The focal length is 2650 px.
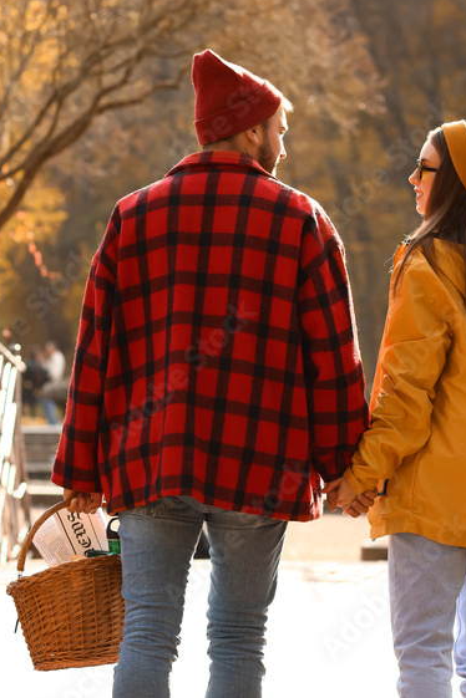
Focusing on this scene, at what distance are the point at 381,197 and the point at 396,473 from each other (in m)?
48.7

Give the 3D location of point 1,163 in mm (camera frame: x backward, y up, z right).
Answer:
(-19668, 1374, -1711)

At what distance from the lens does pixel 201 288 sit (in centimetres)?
498

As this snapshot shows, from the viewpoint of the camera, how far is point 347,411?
512cm

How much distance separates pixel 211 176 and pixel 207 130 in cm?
15

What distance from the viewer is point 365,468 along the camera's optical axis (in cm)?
513

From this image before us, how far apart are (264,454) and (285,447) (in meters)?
0.07

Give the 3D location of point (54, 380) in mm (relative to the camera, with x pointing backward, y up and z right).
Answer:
(-41068, -483, -2768)

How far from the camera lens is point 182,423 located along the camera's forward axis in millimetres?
4943

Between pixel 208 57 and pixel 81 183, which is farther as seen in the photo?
pixel 81 183

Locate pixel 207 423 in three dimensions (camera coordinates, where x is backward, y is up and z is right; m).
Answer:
(-4.95, -0.14, -0.05)

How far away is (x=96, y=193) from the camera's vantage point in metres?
57.7

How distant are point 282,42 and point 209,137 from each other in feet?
59.3

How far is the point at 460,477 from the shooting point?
5.22m

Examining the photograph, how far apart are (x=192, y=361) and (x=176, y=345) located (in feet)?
0.14

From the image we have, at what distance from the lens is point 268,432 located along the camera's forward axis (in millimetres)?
5022

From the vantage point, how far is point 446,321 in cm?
525

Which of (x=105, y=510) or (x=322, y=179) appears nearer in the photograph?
(x=105, y=510)

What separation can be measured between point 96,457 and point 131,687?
49 cm

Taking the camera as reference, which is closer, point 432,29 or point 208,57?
point 208,57

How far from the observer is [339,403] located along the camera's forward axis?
5113 millimetres
